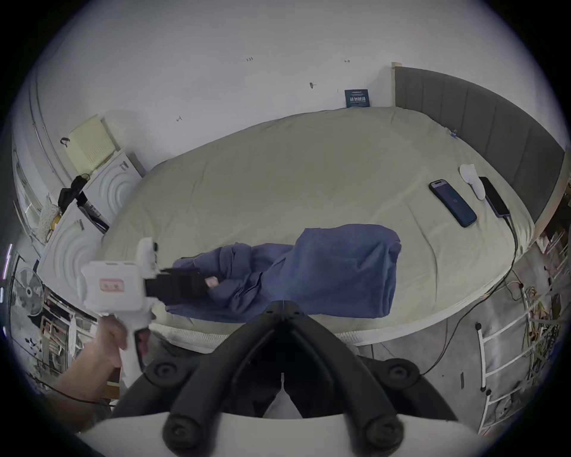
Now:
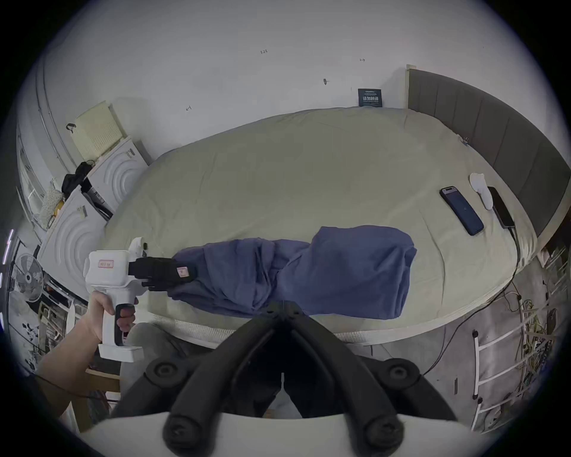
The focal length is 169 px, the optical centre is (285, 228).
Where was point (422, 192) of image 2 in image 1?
[410, 187]
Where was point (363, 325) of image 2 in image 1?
[354, 325]
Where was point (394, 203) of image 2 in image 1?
[381, 200]
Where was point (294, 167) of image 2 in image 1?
[281, 172]
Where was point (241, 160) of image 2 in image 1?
[230, 168]
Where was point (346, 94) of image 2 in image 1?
[333, 96]
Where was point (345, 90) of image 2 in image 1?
[332, 92]
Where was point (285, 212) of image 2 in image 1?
[272, 216]
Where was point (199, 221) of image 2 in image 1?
[190, 230]
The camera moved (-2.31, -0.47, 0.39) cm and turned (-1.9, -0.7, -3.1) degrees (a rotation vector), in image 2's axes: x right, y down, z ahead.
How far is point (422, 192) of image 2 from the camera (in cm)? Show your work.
Same point in image 1: (410, 187)
Lens distortion: too large to triangulate
Depth ≈ 32.4 cm
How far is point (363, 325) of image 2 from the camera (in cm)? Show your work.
Same point in image 1: (354, 325)
Lens distortion: too large to triangulate
Depth ≈ 21.6 cm
